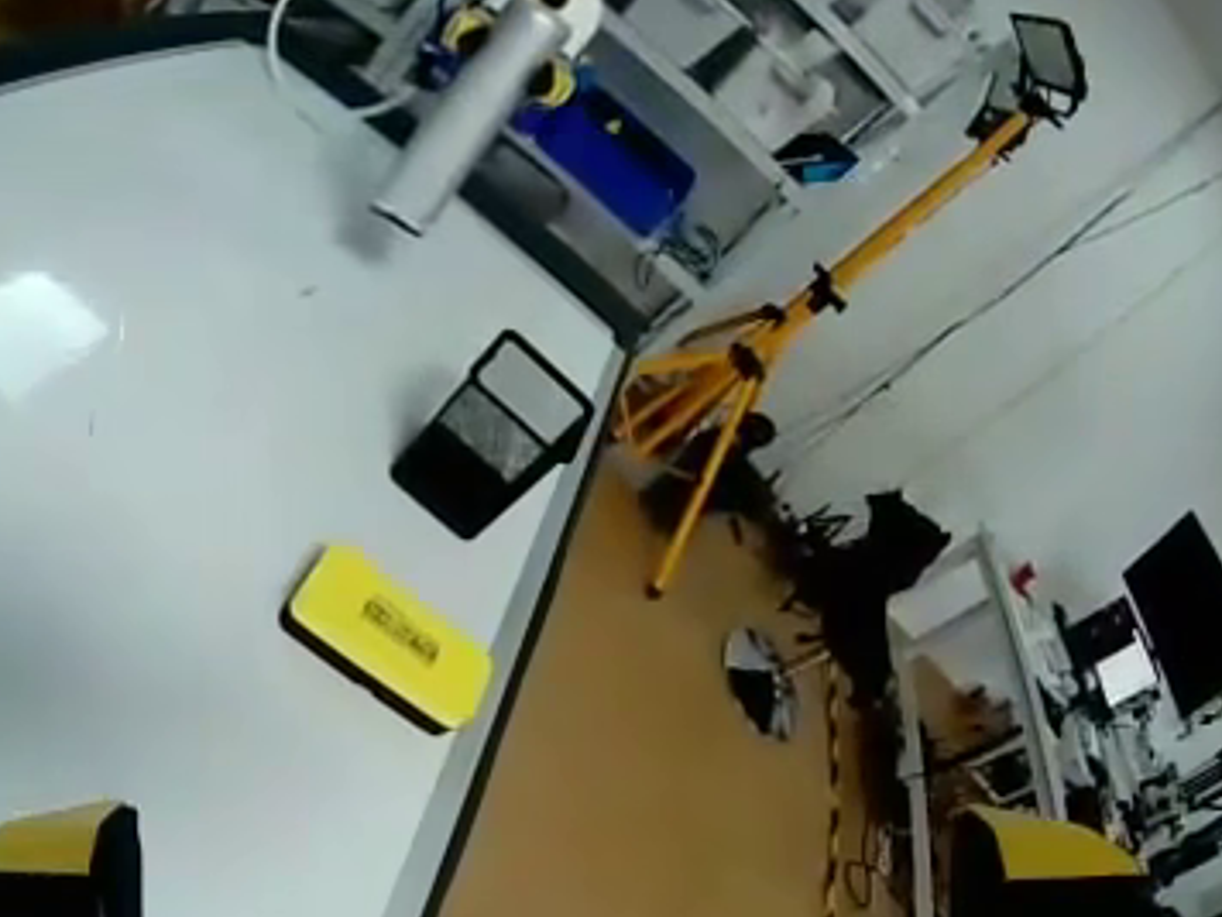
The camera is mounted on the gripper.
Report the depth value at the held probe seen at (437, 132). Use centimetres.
About 44.3 cm.
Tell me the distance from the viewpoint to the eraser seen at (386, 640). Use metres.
About 0.353 m.
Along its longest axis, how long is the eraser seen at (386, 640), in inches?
About 4.4 in.
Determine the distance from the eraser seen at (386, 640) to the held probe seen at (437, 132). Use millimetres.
About 334 mm.
